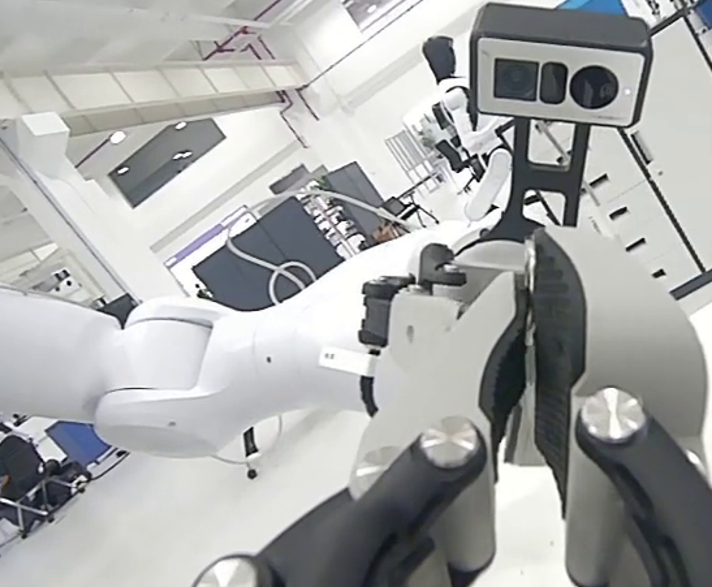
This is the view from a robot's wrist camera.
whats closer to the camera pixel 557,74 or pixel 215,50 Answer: Pixel 557,74
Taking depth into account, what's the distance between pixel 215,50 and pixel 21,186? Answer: Approx. 2.27 m
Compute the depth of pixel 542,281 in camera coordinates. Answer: Approx. 0.11 m
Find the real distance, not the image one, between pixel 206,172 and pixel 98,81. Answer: Approx. 1.19 m
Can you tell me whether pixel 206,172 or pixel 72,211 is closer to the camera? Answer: Pixel 72,211
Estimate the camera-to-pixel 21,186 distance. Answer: Approx. 5.67 m
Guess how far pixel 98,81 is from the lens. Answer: Approx. 6.09 m
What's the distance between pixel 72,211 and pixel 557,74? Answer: Approx. 5.89 m
